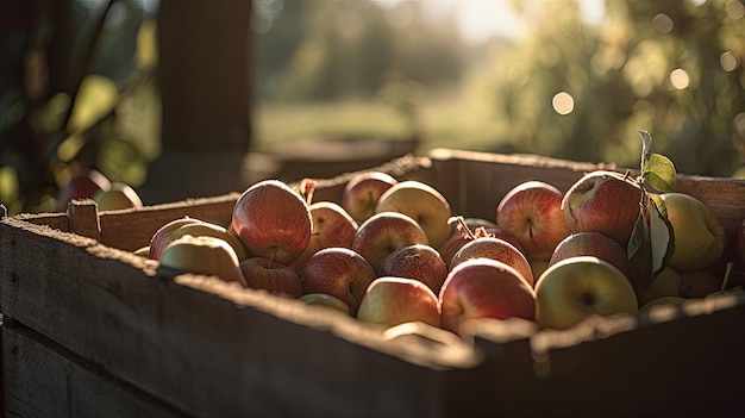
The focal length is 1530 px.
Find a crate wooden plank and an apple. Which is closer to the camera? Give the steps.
Crate wooden plank: pixel (512, 170), depth ≈ 163.6 cm
Apple: pixel (582, 292), depth ≈ 117.6 cm
Comparison: 117.6 < 163.6
Closer to the camera: apple
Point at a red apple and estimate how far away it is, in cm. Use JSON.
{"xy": [194, 231], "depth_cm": 131.0}
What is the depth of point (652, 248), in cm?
130.0
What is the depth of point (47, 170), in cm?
222.4
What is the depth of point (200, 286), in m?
1.115
